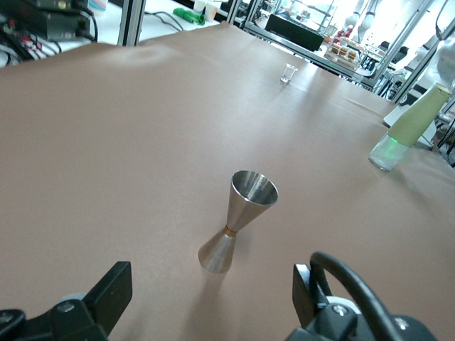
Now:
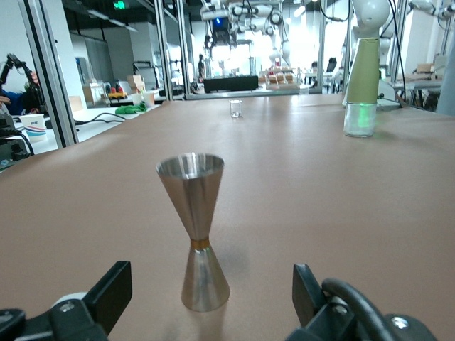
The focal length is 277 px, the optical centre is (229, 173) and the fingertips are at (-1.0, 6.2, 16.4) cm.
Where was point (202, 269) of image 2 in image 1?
[222, 247]
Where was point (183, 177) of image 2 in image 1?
[244, 196]
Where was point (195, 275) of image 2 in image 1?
[215, 247]
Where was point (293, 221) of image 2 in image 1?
[292, 227]
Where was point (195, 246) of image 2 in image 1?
[227, 232]
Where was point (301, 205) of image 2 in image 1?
[303, 216]
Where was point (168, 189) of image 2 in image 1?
[233, 197]
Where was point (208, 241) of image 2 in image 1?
[236, 233]
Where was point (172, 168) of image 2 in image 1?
[237, 184]
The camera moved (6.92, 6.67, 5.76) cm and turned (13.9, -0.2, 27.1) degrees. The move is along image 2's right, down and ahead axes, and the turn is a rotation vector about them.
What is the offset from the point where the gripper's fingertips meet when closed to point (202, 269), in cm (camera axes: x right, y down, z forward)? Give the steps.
Match in image 1: (222, 247)
Lens distortion: small
Corrected for the turn = (222, 247) rotated by (-13.9, 0.2, -27.1) degrees = (277, 317)
Disparity in x = 277 - 202 = 75 px
Pixels from centre = 277 - 229 = 48 px
Depth = (focal length × move right - pixels from centre × move ahead) / disparity = (277 × 6.92 - 48 × 5.76) / 75 = (1916.84 - 276.48) / 75 = 1640.36 / 75 = 21.9 cm
Right of the camera = (x - centre x) × depth / focal length = (202 - 229) × 21.9 / 277 = -2.1 cm
Down from the camera = (y - centre y) × depth / focal length = (269 - 173) × 21.9 / 277 = 7.6 cm
From the fingertips = (right, down, depth) - fingertips = (-2.1, 7.6, 21.9) - (-1.0, 6.2, 16.4) = (-1.1, 1.4, 5.5) cm
Would closing now pinch that exact spot? no
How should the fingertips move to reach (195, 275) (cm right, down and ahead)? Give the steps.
Match in image 1: (215, 247)
Lens distortion: small
Corrected for the turn = (215, 247) rotated by (-13.9, 0.2, -27.1) degrees = (270, 321)
Disparity in x = 270 - 195 = 75 px
Pixels from centre = 270 - 229 = 41 px
Depth = (focal length × move right - pixels from centre × move ahead) / disparity = (277 × 6.92 - 41 × 5.76) / 75 = (1916.84 - 236.16) / 75 = 1680.68 / 75 = 22.4 cm
Right of the camera = (x - centre x) × depth / focal length = (195 - 229) × 22.4 / 277 = -2.7 cm
Down from the camera = (y - centre y) × depth / focal length = (275 - 173) × 22.4 / 277 = 8.2 cm
From the fingertips = (right, down, depth) - fingertips = (-2.7, 8.2, 22.4) - (-1.0, 6.2, 16.4) = (-1.7, 2.0, 6.0) cm
Would closing now pinch that exact spot? no
